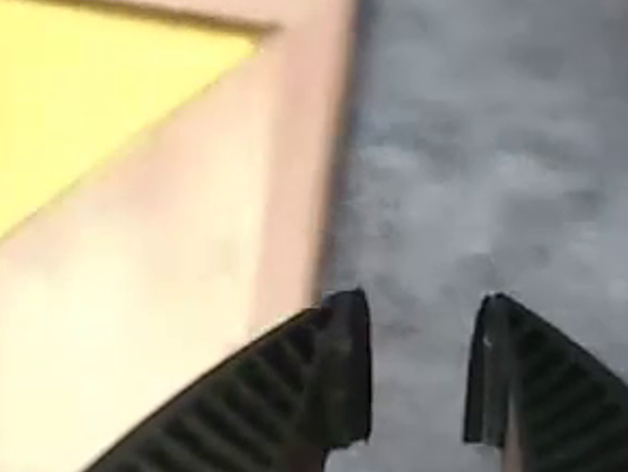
Input: Could you estimate how far pixel <490, 9> is from the camera? Use inches. Just the number.
Output: 6.6
Input: distance camera pixel <346, 104>
Use inches. Just the number.
Output: 7.0
Input: How far away does pixel <201, 270> sit from the point where this was shot? Use inches. Just the number.
Output: 7.5
Input: From the camera, how far is pixel <385, 276>? Use inches. Just the number.
Output: 7.3
Input: Find the real distance, not the image one, between pixel <346, 104> and pixel <490, 9>. Use inches. Just the number.
Output: 1.2
Input: Depth to pixel <178, 98>, please. Use inches. Just the number.
Output: 6.8
Input: What's the depth to pixel <296, 39>? Use inches. Just the number.
Output: 6.6
Input: Please tell me the depth of pixel <162, 186> as seen from the camera. Use inches. Just the number.
Output: 7.3
